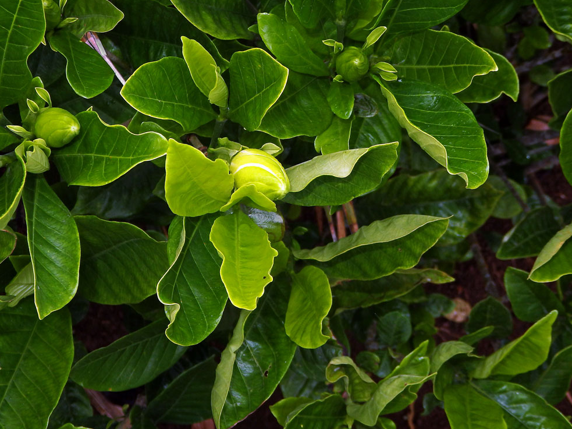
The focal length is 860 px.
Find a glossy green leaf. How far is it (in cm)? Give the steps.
Position in the image: (381, 244)
Edges: (297, 258), (446, 226)
Size in the image = √((446 - 297)² + (258 - 226)²) = 152 px
Real size ≈ 8.8 cm
Distance from the camera = focal length × real size / size in the image = 860 × 8.8 / 152 = 49.8 cm
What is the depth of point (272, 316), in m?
0.508
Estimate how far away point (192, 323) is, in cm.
42.9
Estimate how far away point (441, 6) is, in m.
0.458
